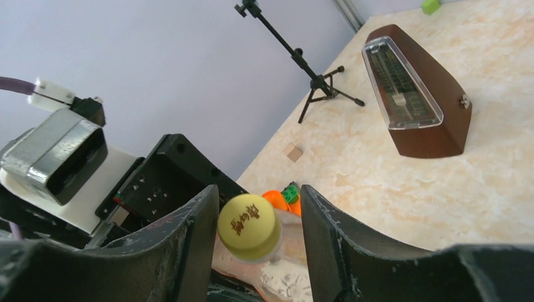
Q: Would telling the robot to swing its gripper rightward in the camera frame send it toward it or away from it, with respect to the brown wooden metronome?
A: Toward it.
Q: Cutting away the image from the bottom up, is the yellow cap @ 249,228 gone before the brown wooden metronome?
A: Yes.
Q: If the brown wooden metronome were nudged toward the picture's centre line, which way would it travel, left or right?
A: Left.
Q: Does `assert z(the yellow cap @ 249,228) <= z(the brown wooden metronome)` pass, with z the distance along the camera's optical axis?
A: Yes.
